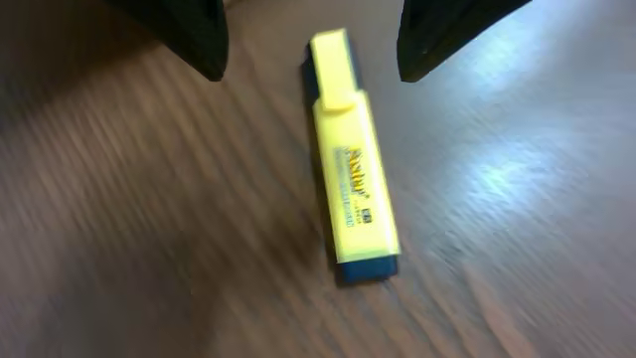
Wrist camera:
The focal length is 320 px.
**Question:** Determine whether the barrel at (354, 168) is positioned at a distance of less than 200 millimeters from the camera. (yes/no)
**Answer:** Yes.

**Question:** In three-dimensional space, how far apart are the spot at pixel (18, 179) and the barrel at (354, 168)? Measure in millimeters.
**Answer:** About 182 millimeters.

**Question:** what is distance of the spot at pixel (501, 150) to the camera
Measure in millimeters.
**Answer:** About 148 millimeters.

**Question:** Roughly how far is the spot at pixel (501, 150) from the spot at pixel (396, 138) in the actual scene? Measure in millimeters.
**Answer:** About 48 millimeters.

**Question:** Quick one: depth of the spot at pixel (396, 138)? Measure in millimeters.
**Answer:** About 155 millimeters.

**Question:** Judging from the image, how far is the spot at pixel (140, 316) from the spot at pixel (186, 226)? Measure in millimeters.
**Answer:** About 45 millimeters.

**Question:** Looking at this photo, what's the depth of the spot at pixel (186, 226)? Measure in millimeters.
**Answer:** About 156 millimeters.

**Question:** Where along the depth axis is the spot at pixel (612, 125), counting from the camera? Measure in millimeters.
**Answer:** About 145 millimeters.

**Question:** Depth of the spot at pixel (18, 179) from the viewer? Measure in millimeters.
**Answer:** About 174 millimeters.

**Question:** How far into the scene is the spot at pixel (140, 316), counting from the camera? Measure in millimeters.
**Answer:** About 147 millimeters.

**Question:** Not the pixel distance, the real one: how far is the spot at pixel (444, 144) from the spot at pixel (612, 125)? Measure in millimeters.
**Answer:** About 75 millimeters.

